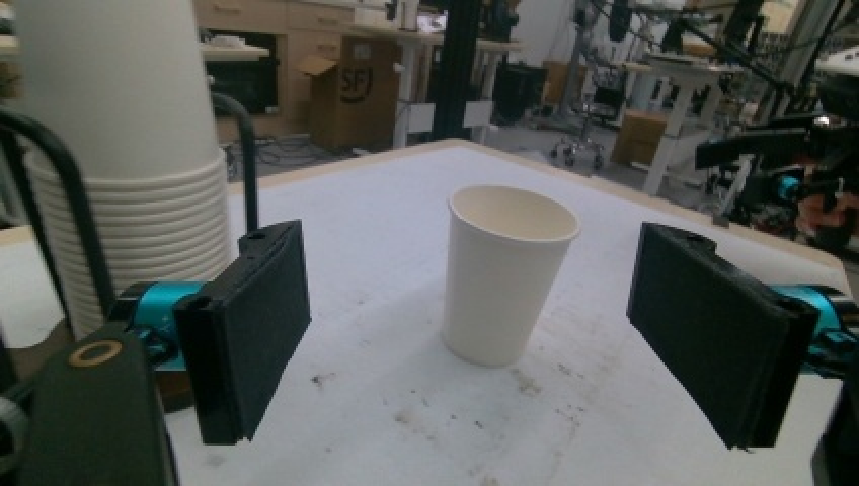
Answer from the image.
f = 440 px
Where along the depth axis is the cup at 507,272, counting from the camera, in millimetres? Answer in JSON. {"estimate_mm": 223}
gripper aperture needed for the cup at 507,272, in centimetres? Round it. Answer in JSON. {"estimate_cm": 6}
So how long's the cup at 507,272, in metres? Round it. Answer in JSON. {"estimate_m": 0.11}
